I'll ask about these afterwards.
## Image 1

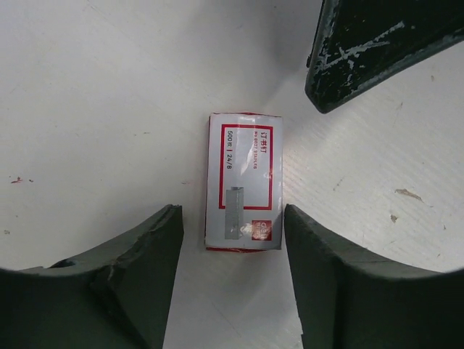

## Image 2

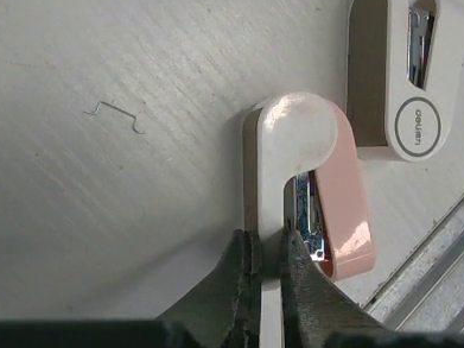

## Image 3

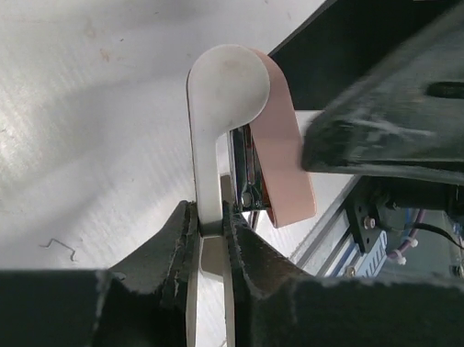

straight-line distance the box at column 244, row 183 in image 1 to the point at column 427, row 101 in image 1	0.12 m
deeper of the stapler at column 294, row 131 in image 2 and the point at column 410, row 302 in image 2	The point at column 410, row 302 in image 2
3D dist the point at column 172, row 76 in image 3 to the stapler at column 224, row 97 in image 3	0.10 m
